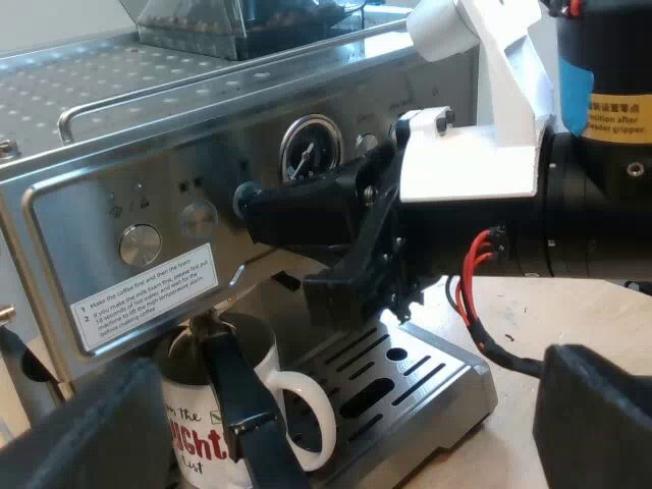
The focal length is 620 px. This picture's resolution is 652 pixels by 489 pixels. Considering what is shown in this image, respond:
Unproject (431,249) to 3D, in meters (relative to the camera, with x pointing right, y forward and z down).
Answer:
(0.038, 0.242, -0.004)

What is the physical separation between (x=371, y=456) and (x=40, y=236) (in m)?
0.29

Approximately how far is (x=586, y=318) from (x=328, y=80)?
0.46 metres

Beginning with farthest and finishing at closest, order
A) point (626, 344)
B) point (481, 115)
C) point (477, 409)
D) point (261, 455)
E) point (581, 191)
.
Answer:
point (626, 344)
point (477, 409)
point (481, 115)
point (261, 455)
point (581, 191)

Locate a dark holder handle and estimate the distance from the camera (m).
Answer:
[238, 408], 0.284 m

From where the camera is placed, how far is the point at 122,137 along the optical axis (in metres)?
0.25

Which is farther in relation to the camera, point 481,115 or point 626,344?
point 626,344

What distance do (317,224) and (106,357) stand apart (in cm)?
11.1

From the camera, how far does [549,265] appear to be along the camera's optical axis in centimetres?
23.0

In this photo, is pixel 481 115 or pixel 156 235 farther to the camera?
pixel 481 115

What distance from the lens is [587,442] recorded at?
0.10m

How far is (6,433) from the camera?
50.5 centimetres

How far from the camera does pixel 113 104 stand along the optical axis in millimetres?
258

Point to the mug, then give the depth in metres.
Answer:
(188, 417), 0.386 metres

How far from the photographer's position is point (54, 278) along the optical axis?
24.9cm

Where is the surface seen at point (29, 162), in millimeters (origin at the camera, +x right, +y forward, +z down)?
(-112, 230, -36)

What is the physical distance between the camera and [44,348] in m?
0.26

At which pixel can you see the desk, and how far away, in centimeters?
[582,316], 65.7 centimeters

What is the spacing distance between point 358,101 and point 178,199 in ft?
0.39

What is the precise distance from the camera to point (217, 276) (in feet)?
1.00
